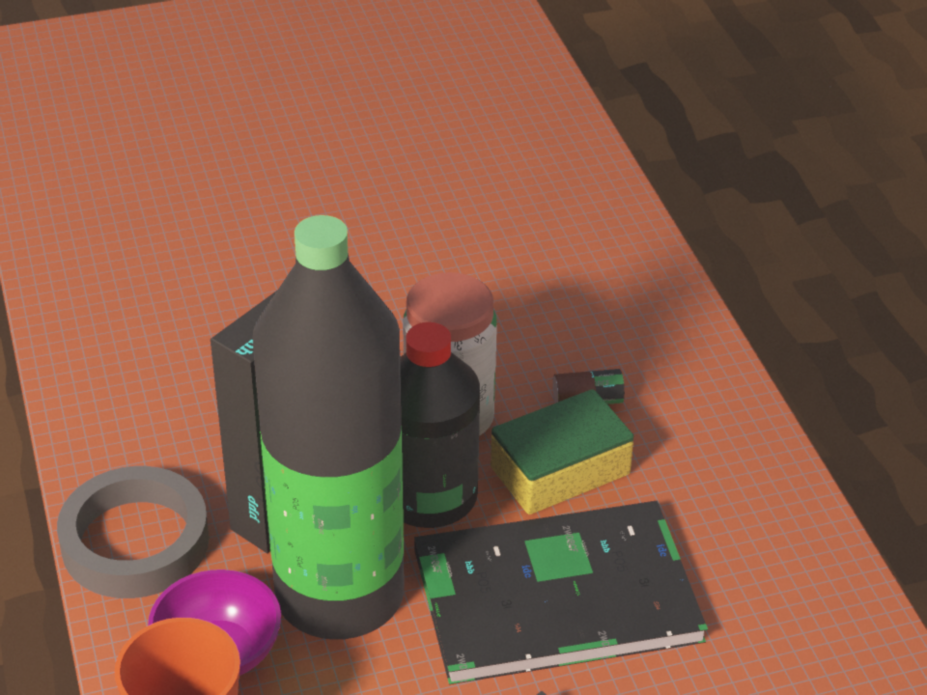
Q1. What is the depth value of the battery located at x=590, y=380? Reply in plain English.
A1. Looks like 1.41 meters.

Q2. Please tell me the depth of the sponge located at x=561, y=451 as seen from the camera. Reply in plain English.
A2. The camera is 1.33 meters from the sponge located at x=561, y=451.

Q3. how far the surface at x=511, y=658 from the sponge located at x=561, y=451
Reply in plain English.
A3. Looks like 0.17 meters.

